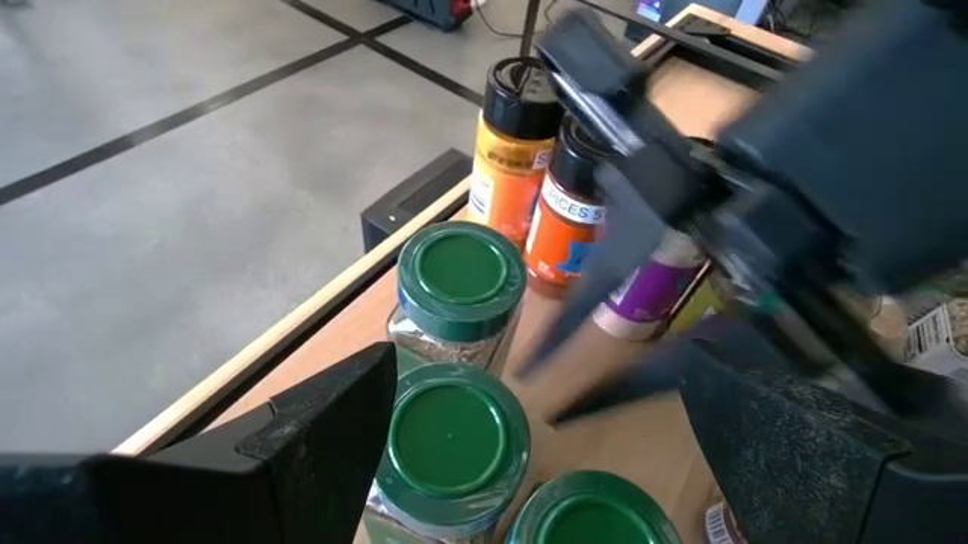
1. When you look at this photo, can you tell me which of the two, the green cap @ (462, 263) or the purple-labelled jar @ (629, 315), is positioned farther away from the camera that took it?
The purple-labelled jar
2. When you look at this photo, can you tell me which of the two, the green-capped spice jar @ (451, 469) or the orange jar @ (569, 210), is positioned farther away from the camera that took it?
The orange jar
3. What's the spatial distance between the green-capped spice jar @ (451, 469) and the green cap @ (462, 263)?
6.8 centimetres
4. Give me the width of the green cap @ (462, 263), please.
4.2 centimetres
